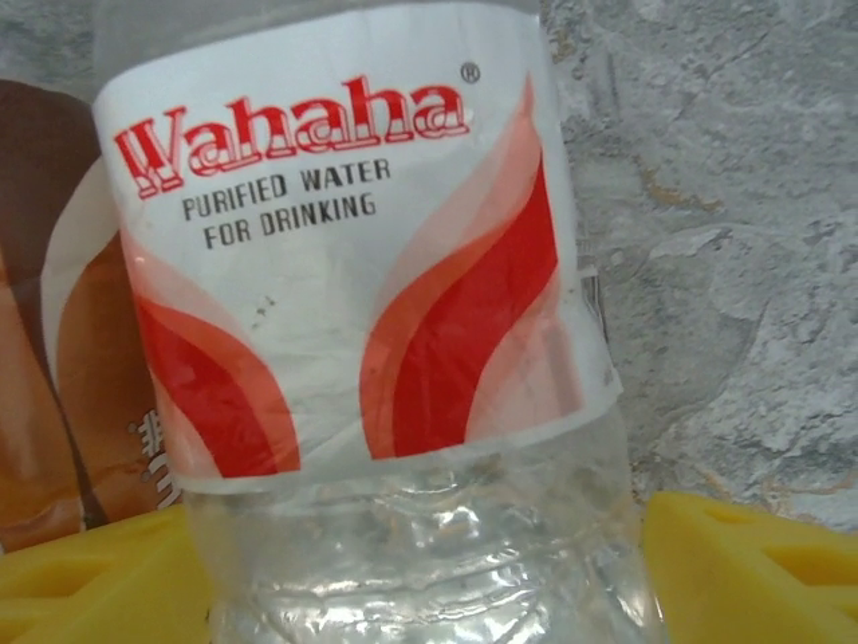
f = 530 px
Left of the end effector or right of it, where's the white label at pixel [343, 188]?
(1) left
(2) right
(1) left

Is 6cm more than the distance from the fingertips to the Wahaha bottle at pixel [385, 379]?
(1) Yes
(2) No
(1) Yes

